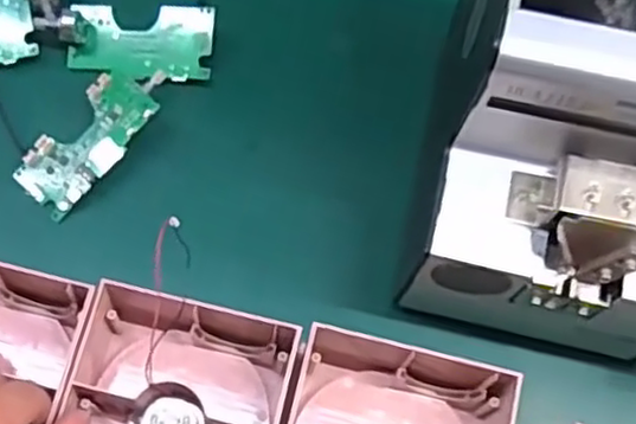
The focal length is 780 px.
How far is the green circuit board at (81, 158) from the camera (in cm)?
43.8
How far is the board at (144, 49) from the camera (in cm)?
45.3
